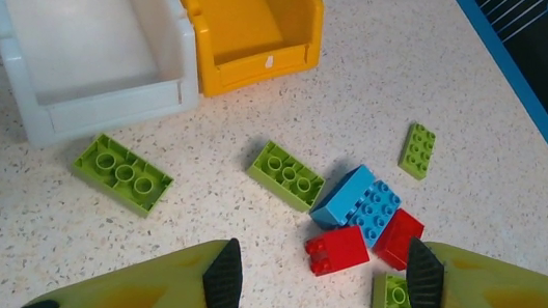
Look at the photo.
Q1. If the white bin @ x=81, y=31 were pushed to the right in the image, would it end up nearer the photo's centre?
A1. yes

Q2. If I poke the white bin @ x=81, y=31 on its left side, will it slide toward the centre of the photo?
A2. yes

